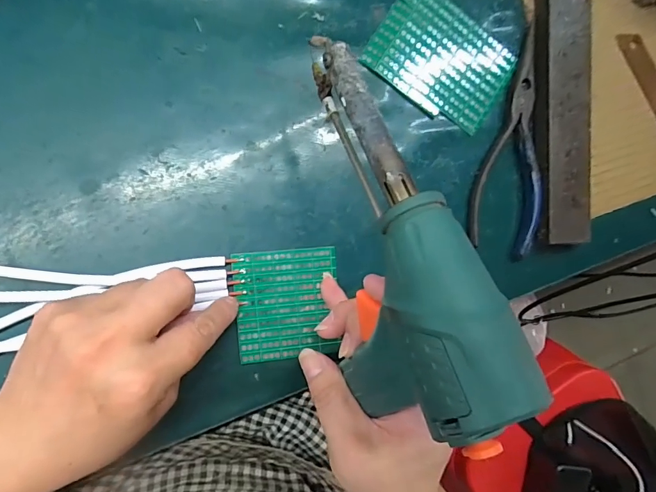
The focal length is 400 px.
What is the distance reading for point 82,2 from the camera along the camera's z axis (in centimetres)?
24.5

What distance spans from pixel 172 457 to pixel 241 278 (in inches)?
6.66

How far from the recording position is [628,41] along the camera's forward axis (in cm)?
33.1

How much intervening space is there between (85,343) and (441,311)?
0.145 metres

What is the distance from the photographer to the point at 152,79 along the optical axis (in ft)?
0.826

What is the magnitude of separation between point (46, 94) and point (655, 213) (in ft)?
1.400

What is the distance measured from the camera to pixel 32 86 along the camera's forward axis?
0.766ft

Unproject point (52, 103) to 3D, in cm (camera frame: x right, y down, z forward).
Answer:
(-16.6, -8.5, 23.6)

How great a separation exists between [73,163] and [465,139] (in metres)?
0.257

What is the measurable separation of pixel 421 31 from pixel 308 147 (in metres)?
0.113

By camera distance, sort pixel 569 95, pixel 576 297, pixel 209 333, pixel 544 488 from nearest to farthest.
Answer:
1. pixel 209 333
2. pixel 569 95
3. pixel 544 488
4. pixel 576 297

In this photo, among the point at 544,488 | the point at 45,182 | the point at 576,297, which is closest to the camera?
the point at 45,182

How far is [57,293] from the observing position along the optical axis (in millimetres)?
225

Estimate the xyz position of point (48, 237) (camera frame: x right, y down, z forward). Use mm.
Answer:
(-169, -5, 229)

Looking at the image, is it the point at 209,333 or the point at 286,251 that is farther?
the point at 286,251

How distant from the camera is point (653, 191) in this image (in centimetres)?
33.0

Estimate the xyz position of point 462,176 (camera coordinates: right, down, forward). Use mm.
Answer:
(91, -46, 299)

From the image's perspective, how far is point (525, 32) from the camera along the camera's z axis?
1.026ft

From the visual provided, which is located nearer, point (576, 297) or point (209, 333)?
point (209, 333)

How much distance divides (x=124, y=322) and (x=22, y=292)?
106 mm

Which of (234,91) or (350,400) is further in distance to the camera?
(234,91)

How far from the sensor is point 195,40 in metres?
0.260

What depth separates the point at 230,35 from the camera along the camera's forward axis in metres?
0.265
